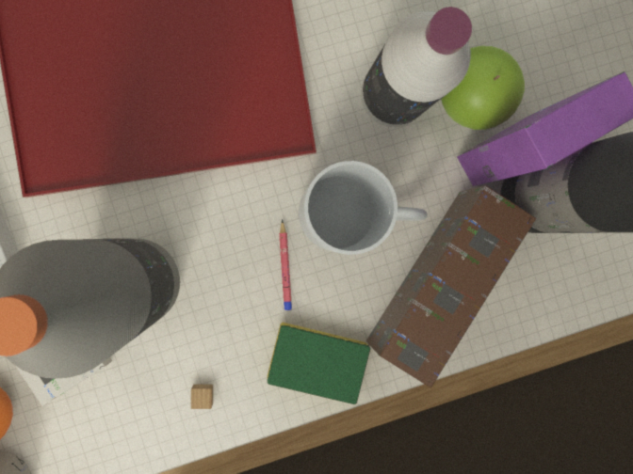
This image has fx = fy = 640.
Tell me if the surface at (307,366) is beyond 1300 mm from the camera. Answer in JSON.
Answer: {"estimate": false}
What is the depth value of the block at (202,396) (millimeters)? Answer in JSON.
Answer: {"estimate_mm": 620}
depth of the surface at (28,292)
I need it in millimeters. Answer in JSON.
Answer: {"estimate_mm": 347}
